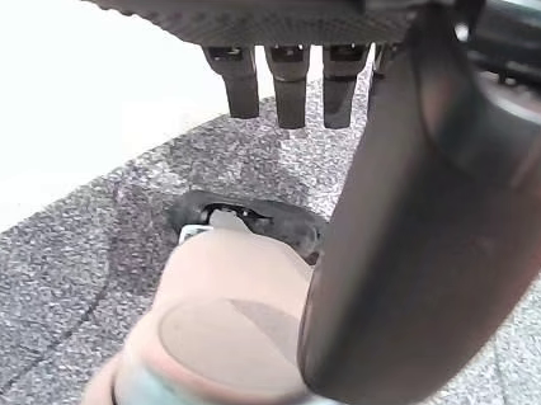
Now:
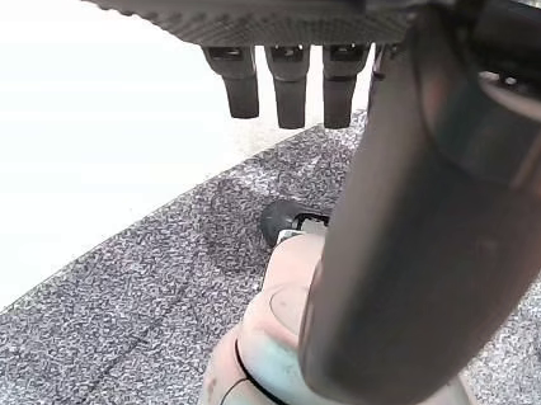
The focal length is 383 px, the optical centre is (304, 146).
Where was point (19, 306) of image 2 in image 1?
out of view
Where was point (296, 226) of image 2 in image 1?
[205, 219]
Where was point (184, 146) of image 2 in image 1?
[83, 133]
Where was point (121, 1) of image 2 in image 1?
on the gripper
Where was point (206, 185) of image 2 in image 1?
[107, 176]
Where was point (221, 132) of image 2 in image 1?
[126, 118]
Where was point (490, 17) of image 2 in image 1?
on the gripper
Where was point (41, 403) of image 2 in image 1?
out of view
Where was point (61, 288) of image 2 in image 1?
out of view
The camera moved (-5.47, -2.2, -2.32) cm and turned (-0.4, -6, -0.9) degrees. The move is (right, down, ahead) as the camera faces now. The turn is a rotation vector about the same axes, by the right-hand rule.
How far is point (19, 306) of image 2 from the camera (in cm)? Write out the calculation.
Same point in image 1: out of view, so can't triangulate
Depth ≈ 45.2 cm
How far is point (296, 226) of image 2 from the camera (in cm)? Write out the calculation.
Same point in image 1: (205, 219)
Lens distortion: small
With the camera's turn undone = (205, 219) rotated by (0.4, 6, 0.9) degrees = (246, 213)
Parallax in x = 246 - 296 = -50 px
Pixels from centre = 246 - 304 = -58 px
Depth = (focal length × move right - pixels from centre × move ahead) / parallax = (383 × (-5.47) - (-58) × (-2.32)) / (-50) = (-2095.01 - 134.56) / (-50) = -2229.57 / (-50) = 44.6 cm
